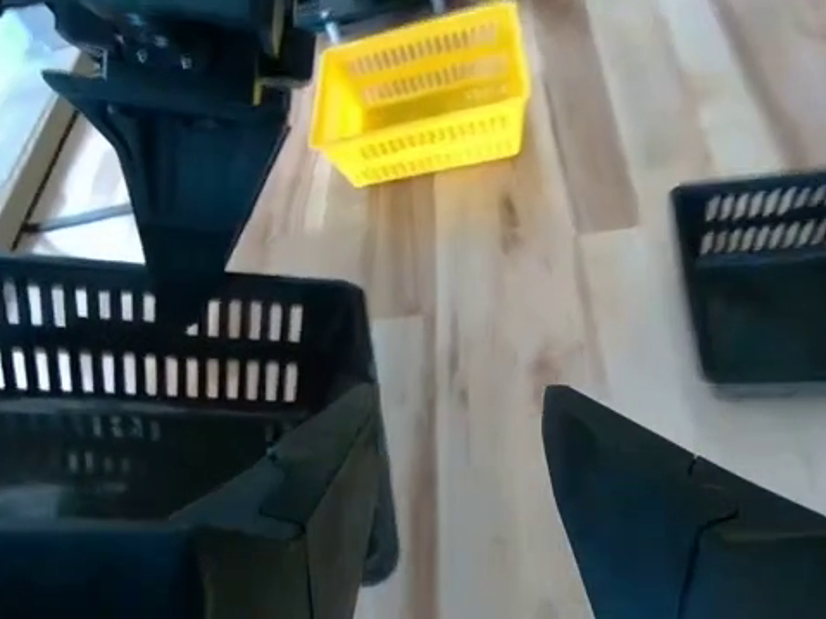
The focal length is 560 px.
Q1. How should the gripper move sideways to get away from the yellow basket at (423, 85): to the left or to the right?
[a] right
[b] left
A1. [a]

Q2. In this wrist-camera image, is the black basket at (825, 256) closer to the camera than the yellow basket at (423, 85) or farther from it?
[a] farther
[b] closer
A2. [b]

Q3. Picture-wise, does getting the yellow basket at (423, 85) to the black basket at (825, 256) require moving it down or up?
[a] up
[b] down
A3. [b]

